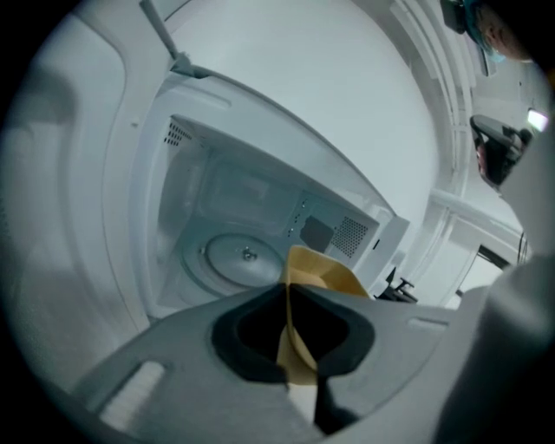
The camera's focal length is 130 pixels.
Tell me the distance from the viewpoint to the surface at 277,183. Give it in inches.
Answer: 16.0in.
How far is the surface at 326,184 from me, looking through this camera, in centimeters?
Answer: 13.0cm.
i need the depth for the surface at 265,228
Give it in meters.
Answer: 0.449m.
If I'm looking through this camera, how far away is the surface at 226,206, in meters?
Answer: 0.374m.
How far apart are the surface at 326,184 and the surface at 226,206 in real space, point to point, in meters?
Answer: 0.321m.
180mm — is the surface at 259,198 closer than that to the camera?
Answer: Nope.
